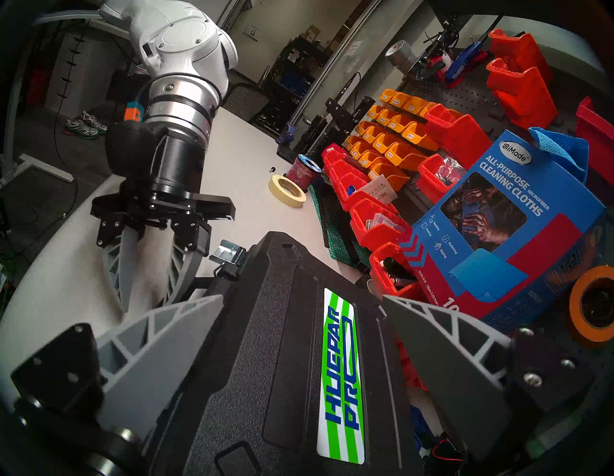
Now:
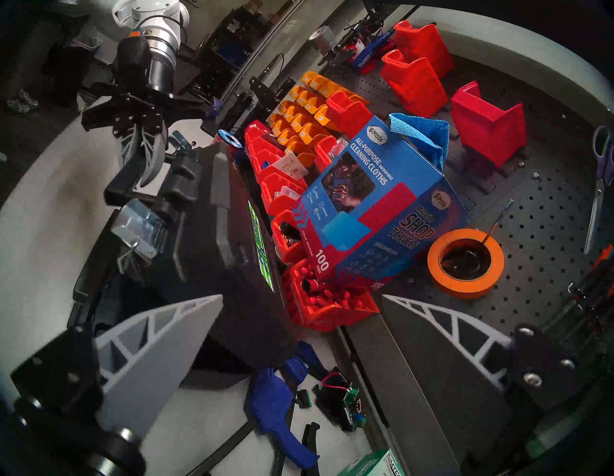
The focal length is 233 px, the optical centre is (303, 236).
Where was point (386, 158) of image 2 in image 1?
[534, 181]
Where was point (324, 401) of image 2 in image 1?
[432, 472]
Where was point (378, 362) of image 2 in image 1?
hidden
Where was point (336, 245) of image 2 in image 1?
[475, 293]
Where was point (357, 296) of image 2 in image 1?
hidden
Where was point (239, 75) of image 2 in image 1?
[304, 104]
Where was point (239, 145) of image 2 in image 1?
[319, 169]
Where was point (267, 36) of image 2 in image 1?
[330, 60]
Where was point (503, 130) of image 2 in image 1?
out of view
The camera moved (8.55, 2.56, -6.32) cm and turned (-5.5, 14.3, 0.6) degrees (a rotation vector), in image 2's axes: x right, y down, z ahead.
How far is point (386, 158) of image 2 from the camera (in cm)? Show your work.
In image 1: (534, 181)
Lens distortion: too large to triangulate
Depth by eye ≈ 34.0 cm
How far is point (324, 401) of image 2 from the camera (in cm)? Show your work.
In image 1: (432, 472)
Lens distortion: too large to triangulate
Depth by eye ≈ 38.4 cm
